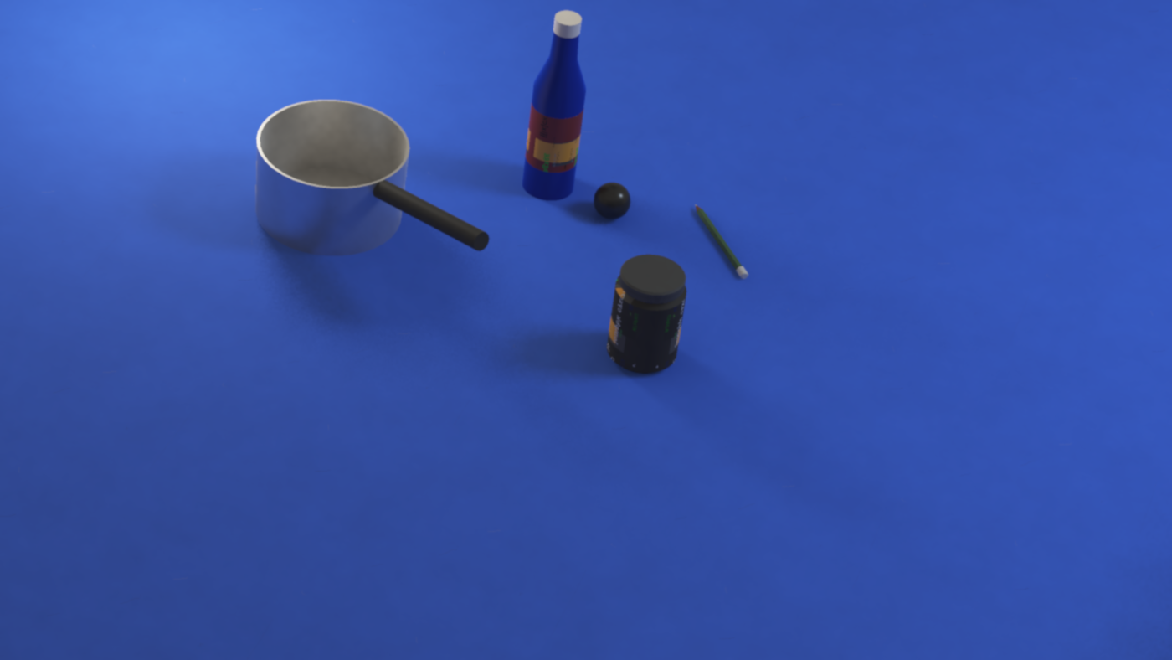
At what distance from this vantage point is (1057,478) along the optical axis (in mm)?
3359

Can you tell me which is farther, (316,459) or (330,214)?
(330,214)

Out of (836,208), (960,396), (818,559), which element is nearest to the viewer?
(818,559)

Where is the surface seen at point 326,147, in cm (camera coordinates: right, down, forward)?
(-29.8, -20.8, 363.2)

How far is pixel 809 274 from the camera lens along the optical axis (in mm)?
3594

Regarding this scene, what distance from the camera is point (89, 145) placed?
11.943ft

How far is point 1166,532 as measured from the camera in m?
3.310

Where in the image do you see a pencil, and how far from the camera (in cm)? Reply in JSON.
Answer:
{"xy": [722, 243], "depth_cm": 360.8}

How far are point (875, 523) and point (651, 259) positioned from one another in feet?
1.242

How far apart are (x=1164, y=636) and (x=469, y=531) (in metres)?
0.706

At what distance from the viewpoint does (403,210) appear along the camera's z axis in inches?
136.14

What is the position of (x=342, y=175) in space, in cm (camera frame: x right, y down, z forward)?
(-27.9, -17.7, 364.0)

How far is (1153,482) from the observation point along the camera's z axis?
3.372 m

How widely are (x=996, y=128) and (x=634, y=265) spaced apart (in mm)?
679

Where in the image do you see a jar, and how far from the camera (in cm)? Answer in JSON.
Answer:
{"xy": [647, 314], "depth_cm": 336.6}

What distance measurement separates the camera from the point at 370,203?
11.469ft

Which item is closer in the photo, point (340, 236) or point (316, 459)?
point (316, 459)

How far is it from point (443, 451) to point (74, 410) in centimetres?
38.2

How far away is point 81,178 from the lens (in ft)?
11.775
